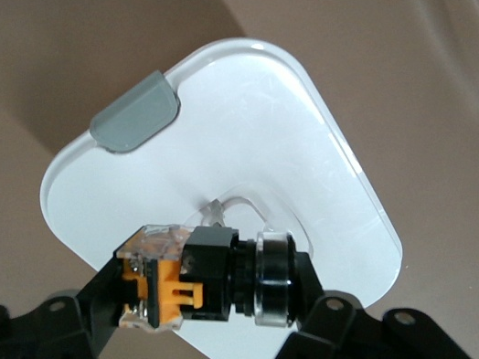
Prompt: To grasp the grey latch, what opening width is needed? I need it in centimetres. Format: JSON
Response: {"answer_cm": 3.6}

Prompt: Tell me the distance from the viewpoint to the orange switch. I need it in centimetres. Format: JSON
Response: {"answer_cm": 12.6}

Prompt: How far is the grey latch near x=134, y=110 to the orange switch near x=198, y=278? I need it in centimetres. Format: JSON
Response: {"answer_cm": 14.8}

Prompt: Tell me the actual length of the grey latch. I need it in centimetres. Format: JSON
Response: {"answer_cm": 6.6}

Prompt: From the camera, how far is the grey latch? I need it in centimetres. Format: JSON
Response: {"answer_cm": 24.4}

